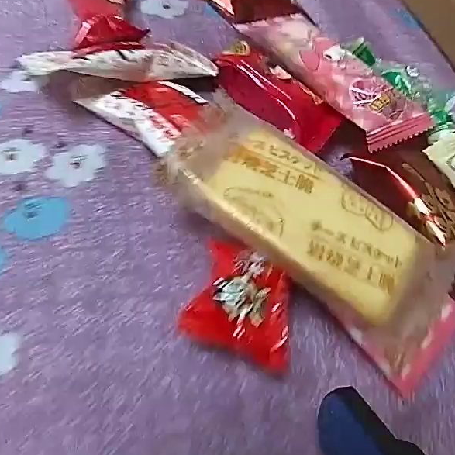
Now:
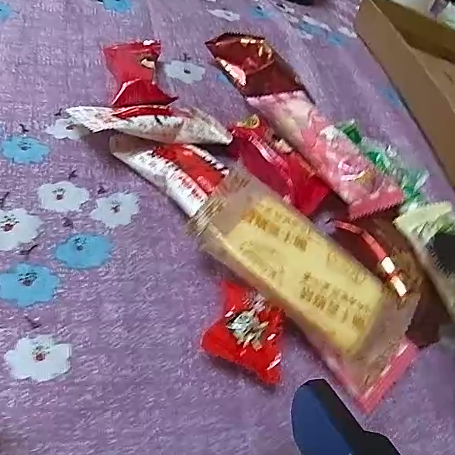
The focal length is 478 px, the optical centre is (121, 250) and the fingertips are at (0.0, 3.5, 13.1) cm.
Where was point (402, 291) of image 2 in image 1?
[441, 239]
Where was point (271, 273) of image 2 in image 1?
[268, 224]
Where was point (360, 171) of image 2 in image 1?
[376, 94]
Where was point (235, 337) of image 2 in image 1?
[225, 311]
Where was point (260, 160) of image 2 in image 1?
[253, 91]
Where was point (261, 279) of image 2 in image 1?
[257, 234]
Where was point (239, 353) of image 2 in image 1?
[233, 332]
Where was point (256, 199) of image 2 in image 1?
[243, 133]
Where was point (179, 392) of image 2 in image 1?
[156, 387]
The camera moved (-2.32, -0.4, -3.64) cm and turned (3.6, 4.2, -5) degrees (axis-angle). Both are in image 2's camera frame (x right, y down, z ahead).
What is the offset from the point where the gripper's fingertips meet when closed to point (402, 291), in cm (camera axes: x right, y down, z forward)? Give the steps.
Match in image 1: (441, 239)
Lens distortion: too large to triangulate
Depth: about 18.0 cm
Right of the camera: about 12.1 cm
Down from the camera: about 1.8 cm
From the fingertips = (right, down, depth) - fingertips = (12.1, 1.8, 18.0) - (0.0, 3.5, 13.1) = (12.1, -1.7, 4.9) cm
If I closed now, would that point be between the fingertips? no
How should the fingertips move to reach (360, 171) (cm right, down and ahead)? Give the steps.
Match in image 1: (376, 94)
Lens distortion: too large to triangulate
Depth: about 20.4 cm
Right of the camera: about 11.4 cm
Down from the camera: about -3.7 cm
From the fingertips = (right, down, depth) - fingertips = (11.4, -3.7, 20.4) - (0.0, 3.5, 13.1) = (11.4, -7.2, 7.3) cm
If I closed now, would that point be between the fingertips? no
